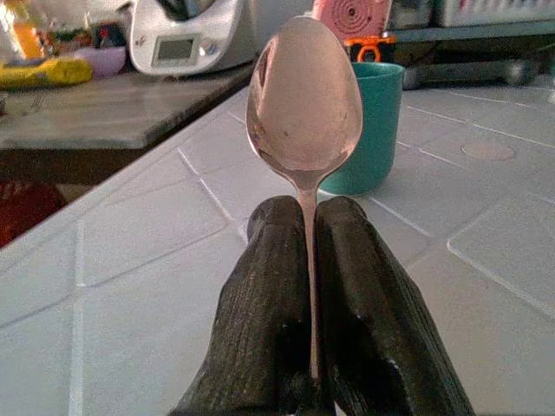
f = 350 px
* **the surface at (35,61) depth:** 100.7 centimetres.
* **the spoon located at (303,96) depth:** 12.4 centimetres.
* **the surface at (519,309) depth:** 17.1 centimetres.
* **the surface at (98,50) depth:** 101.1 centimetres.
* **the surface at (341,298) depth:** 6.4 centimetres.
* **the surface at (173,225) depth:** 26.7 centimetres.
